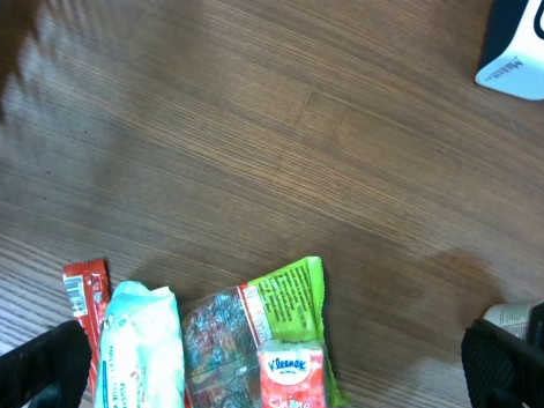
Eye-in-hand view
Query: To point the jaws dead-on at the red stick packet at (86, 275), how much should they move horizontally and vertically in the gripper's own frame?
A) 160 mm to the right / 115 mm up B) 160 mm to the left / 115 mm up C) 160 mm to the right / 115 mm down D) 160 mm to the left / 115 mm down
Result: D
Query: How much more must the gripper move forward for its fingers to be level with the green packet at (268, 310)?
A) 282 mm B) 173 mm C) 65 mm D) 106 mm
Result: B
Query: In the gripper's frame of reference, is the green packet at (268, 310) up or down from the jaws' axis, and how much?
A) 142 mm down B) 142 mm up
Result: A
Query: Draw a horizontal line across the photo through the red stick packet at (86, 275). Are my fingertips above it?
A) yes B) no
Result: B
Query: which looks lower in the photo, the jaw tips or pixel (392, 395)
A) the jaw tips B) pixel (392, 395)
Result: B
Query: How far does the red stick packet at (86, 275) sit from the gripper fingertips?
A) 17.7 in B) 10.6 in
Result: B
